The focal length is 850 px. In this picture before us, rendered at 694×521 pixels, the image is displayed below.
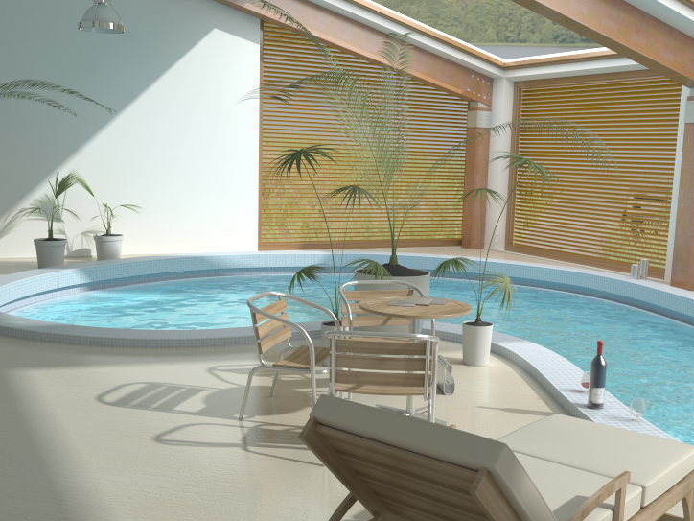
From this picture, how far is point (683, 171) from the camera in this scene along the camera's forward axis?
1110cm

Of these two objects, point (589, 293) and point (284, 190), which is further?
point (284, 190)

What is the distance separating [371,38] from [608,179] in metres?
4.46

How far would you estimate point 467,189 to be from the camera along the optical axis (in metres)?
15.5

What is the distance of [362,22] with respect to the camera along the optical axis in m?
13.9

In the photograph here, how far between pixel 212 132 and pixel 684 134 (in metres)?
6.93

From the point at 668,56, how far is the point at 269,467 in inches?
324

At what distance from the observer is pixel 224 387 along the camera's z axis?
19.5 ft

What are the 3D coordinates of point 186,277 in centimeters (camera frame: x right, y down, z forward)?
(-236, 26, 1267)

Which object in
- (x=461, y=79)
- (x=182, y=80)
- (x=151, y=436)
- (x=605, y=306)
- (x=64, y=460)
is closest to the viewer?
(x=64, y=460)

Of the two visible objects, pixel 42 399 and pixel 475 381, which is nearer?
pixel 42 399

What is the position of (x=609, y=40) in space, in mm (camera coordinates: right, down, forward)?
(3100, -2593, 10028)

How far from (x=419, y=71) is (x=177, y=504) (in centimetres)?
1163

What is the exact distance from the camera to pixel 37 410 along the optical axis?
5331 millimetres

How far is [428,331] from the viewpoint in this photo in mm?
7737

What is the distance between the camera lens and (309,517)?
3815mm

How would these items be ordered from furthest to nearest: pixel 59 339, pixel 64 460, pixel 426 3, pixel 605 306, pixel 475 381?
1. pixel 426 3
2. pixel 605 306
3. pixel 59 339
4. pixel 475 381
5. pixel 64 460

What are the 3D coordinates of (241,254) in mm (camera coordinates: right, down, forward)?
(-1601, -82, 13011)

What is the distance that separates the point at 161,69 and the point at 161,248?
2673mm

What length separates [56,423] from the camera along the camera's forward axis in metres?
5.08

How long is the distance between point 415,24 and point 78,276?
22.0 feet

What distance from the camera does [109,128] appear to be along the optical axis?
1268 cm

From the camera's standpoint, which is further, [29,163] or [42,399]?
[29,163]
